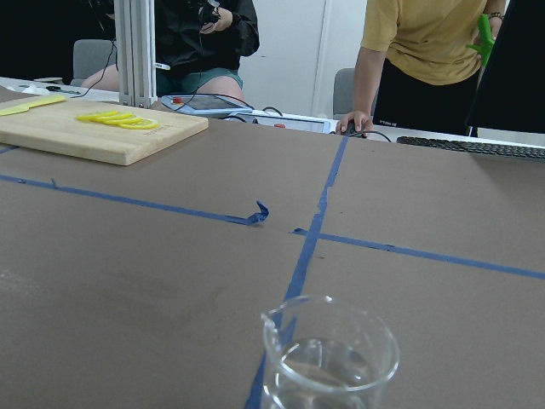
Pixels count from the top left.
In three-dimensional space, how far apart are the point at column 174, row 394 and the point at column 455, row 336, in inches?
approx 6.7 inches
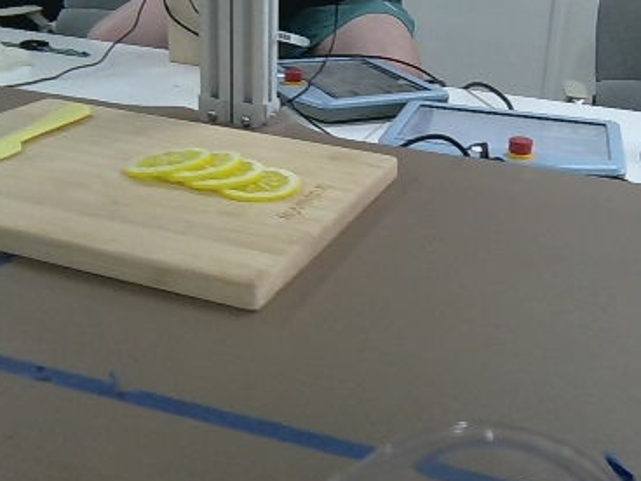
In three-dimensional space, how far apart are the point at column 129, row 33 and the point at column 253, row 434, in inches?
approx 55.2 inches
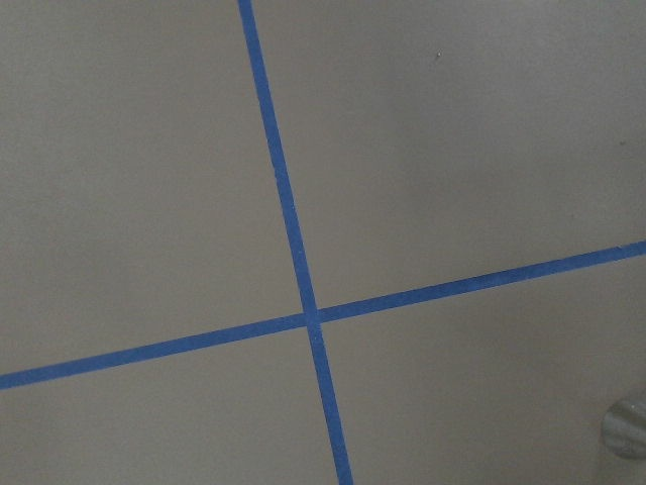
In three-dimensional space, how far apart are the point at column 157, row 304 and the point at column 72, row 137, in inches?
approx 5.5 inches
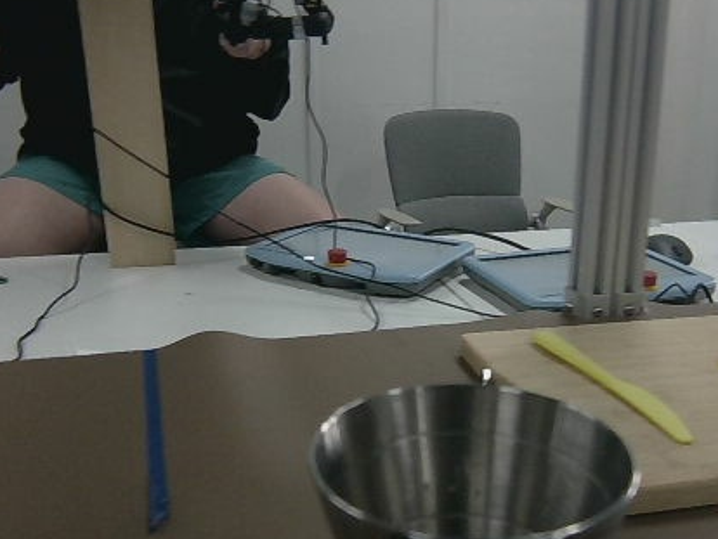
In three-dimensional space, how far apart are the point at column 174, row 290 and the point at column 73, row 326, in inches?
approx 6.5 inches
